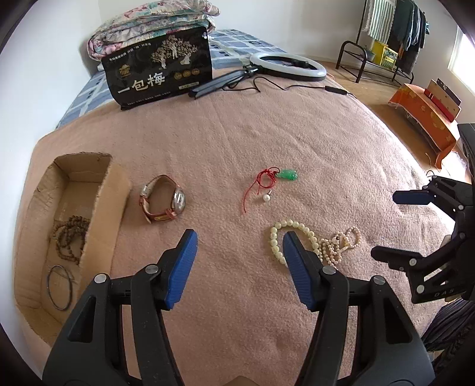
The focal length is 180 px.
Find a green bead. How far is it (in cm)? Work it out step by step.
Pixel: (291, 175)
Edges: (279, 172), (297, 176)
Span in the image = sqrt((297 - 279)^2 + (176 - 172)^2) = 18 px
True span ≈ 2.5 cm
Distance = focal length * true span / span in the image = 180 * 2.5 / 18 = 25.0 cm
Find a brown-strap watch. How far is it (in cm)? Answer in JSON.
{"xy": [177, 205], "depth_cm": 20.3}
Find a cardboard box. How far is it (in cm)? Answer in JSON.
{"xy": [88, 185], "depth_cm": 22.3}
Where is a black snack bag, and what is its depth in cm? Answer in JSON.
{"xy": [160, 67], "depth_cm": 30.2}
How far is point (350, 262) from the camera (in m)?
0.177
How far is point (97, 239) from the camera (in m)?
0.144
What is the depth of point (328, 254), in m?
0.185
